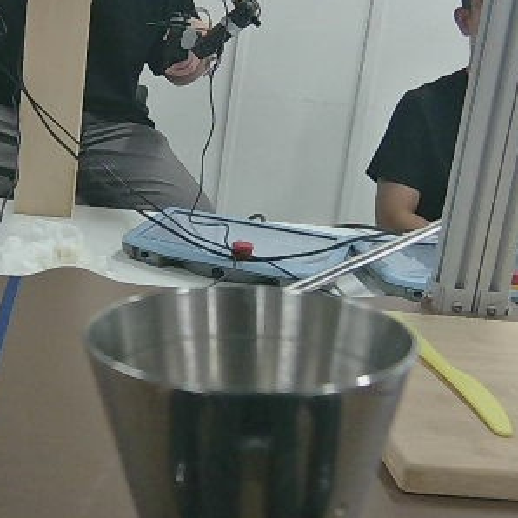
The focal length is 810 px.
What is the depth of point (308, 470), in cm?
10.6
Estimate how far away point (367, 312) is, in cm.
12.9
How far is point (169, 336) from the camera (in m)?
0.138
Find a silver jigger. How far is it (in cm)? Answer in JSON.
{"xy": [249, 395], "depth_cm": 10.3}
